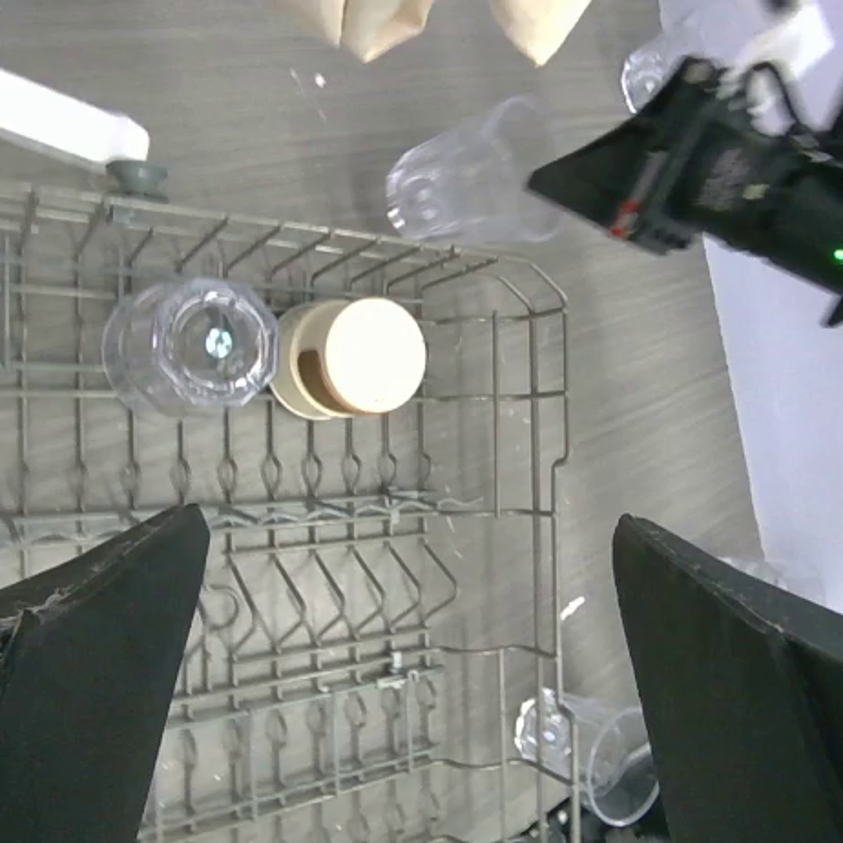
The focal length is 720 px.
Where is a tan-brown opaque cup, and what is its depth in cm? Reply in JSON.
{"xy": [351, 354], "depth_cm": 39.8}
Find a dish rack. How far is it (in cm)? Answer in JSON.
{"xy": [374, 634], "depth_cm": 50.9}
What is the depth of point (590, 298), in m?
0.63
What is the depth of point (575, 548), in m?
0.62
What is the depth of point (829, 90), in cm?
63.5
